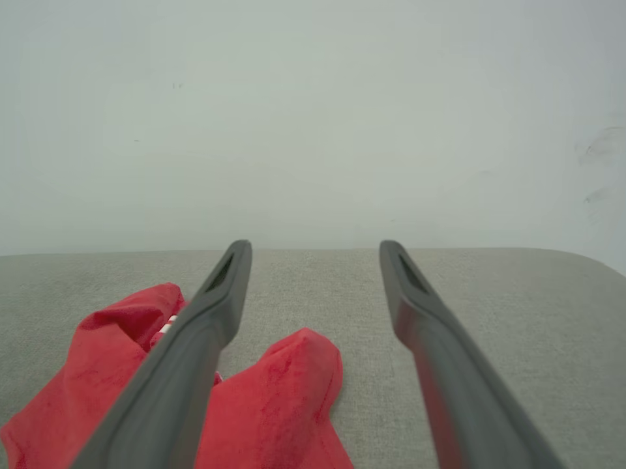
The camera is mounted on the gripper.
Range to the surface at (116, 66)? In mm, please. Close to 560 millimeters.
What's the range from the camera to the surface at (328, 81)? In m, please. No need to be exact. The depth is 0.54 meters.
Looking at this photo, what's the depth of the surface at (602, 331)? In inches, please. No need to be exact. Roughly 12 inches.
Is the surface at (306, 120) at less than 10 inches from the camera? nope
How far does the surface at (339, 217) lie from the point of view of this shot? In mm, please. It's roughly 633 millimeters from the lens.
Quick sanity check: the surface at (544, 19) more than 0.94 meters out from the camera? nope
